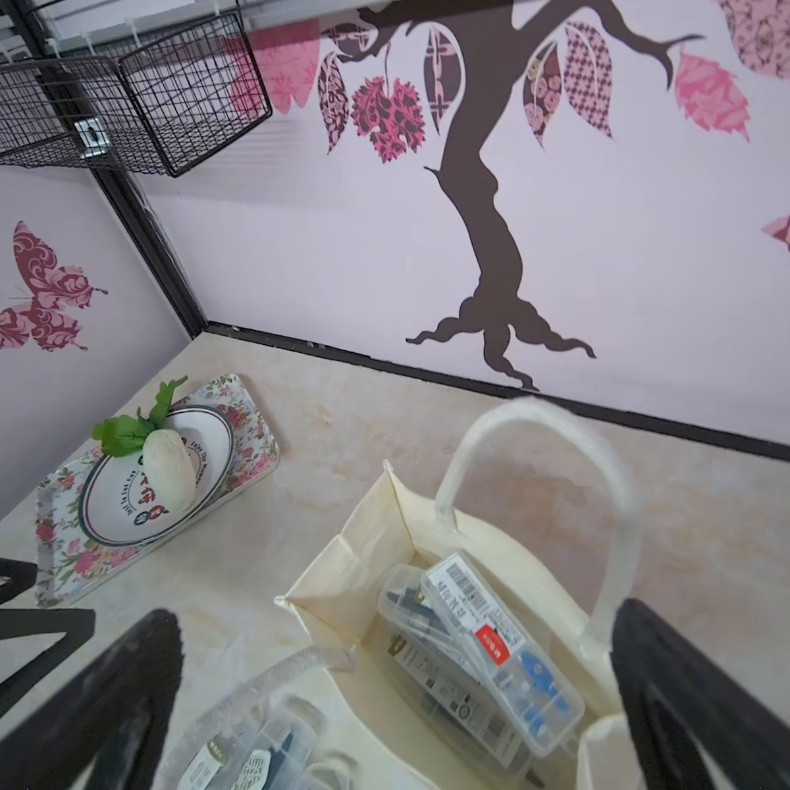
jaw tips to the canvas bag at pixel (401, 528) forward along the tool axis: 21.8 cm.
